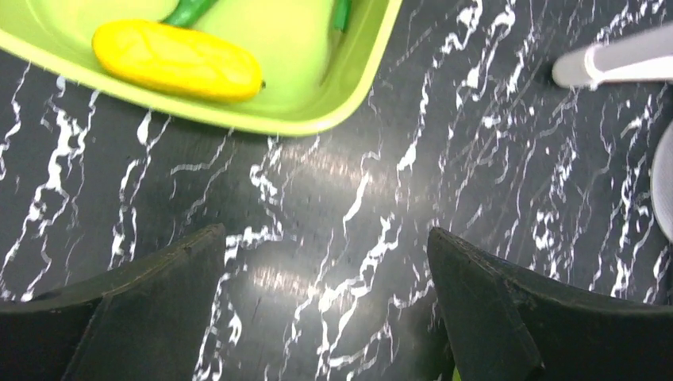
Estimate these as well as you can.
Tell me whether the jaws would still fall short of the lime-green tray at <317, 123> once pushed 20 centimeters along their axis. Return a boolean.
false
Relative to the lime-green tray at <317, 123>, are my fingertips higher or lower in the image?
lower
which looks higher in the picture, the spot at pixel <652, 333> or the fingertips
the fingertips
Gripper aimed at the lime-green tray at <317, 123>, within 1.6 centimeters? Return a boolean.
false
